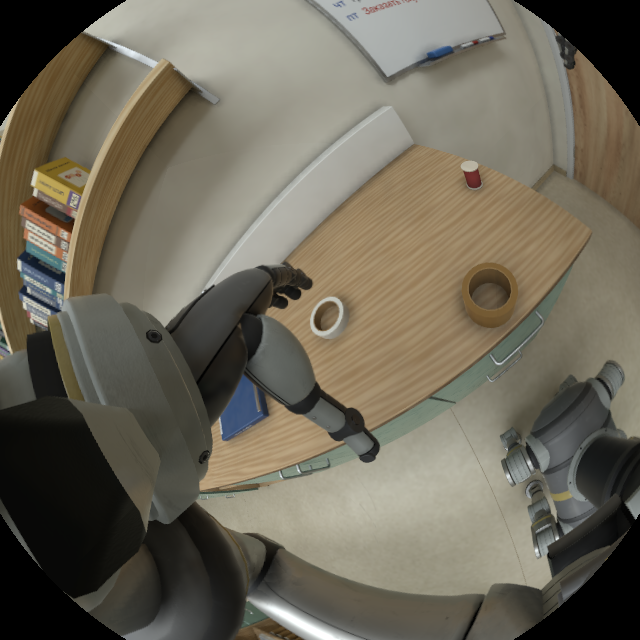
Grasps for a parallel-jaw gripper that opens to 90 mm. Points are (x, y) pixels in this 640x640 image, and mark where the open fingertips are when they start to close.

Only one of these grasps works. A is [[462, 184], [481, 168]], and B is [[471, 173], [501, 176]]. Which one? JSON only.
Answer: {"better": "A", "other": "finger_hits_object"}

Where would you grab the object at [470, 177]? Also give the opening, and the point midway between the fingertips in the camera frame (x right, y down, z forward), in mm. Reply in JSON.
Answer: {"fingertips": [[460, 177], [484, 174]], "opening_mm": 63, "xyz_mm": [351, -331, 359]}

